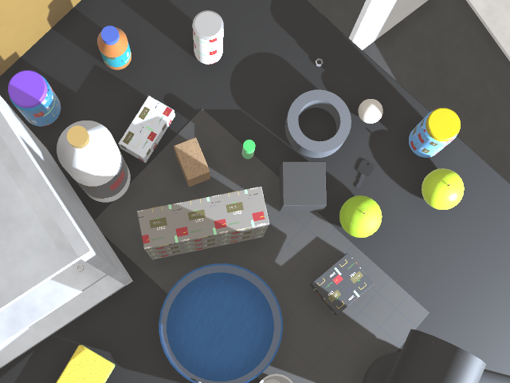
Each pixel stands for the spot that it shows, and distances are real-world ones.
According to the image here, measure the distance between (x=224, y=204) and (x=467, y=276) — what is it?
48.4 cm

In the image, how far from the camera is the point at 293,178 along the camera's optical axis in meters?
1.41

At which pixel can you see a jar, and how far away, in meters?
(34,98), 1.350 meters

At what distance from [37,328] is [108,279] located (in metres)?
0.14

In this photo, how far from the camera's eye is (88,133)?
3.802 feet

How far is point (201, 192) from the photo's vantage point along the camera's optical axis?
4.806 feet

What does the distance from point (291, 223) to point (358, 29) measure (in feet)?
2.67

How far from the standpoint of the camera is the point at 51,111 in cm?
142.1

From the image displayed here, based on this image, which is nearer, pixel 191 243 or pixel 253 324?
pixel 191 243

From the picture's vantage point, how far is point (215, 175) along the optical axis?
4.829 ft

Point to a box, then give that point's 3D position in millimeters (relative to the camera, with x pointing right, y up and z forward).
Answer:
(341,284), at (151, -162, 1420)

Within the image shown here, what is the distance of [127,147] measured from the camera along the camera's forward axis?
143.2 cm

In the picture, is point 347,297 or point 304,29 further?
point 304,29

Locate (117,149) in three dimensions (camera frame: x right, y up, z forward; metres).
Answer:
(-0.214, 0.065, 1.269)

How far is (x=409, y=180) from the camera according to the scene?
148.9cm

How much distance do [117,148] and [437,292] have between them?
624 mm

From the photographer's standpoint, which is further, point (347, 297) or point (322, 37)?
point (322, 37)

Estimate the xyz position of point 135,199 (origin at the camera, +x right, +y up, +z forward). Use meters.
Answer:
(-0.215, -0.015, 1.456)

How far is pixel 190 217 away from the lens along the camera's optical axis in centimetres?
127.9
